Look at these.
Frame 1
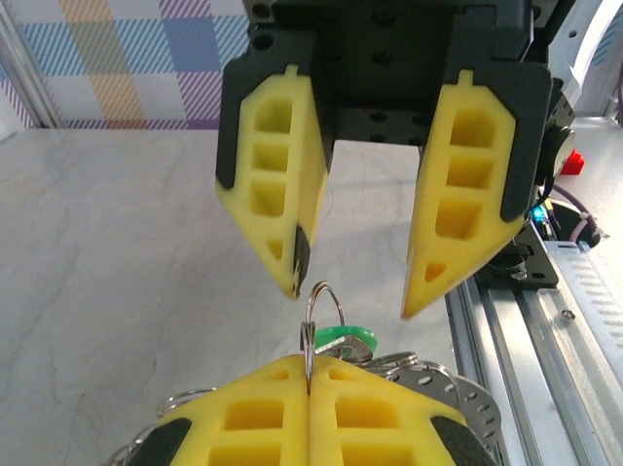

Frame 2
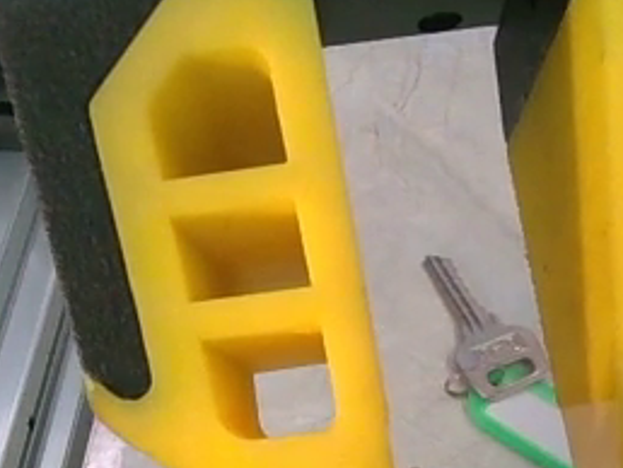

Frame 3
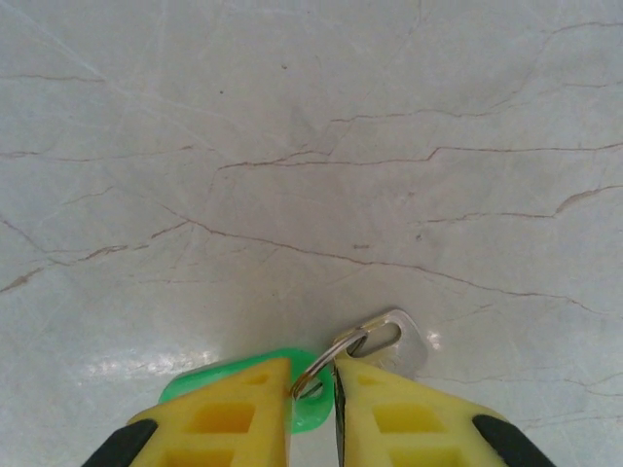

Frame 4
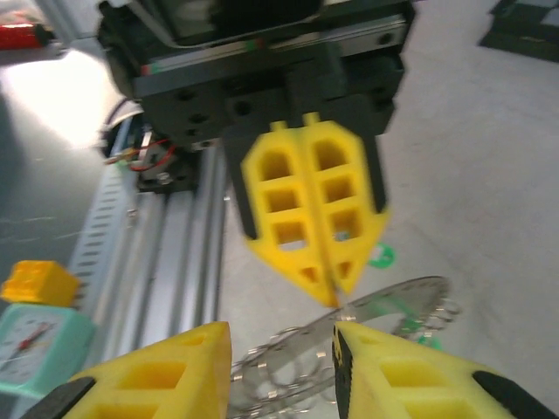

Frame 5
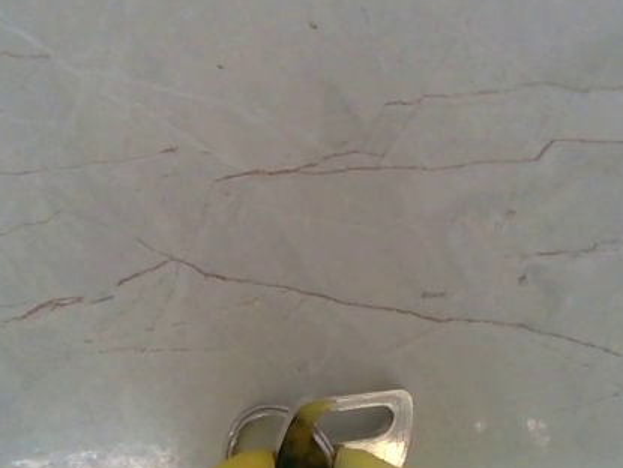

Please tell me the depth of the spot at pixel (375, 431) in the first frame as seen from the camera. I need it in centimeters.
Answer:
Approx. 6 cm.
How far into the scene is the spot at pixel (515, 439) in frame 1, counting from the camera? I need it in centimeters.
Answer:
Approx. 25 cm.
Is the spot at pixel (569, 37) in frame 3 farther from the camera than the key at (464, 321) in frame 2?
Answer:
No.
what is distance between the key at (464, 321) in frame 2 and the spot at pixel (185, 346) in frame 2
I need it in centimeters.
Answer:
Approx. 20 cm.
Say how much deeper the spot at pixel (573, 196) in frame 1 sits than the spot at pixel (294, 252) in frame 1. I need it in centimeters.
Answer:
Approx. 32 cm.
